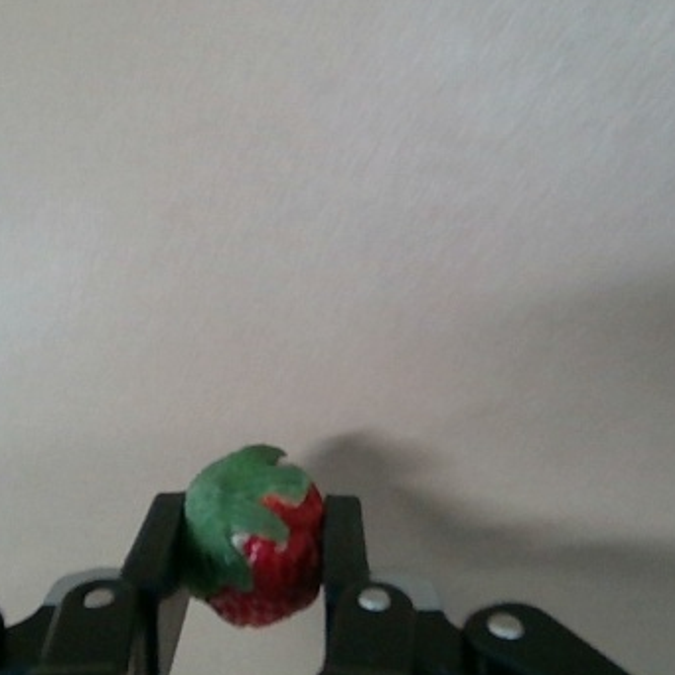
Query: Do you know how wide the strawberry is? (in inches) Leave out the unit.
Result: 1.0
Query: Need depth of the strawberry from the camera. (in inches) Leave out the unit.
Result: 5.3
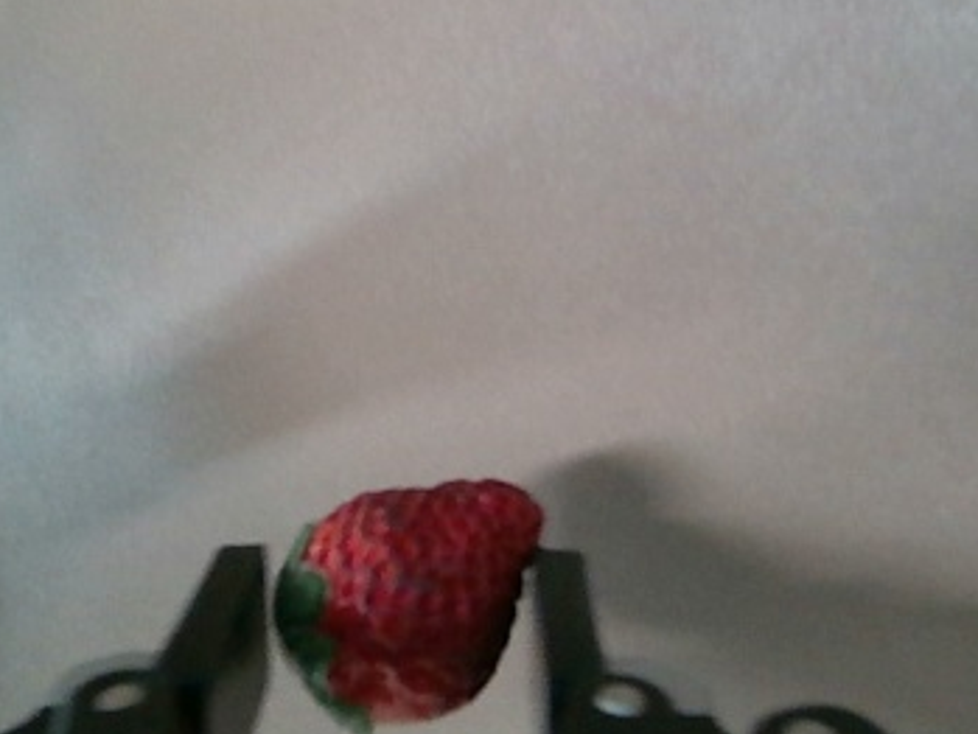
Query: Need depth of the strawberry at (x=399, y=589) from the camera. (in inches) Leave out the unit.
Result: 5.5
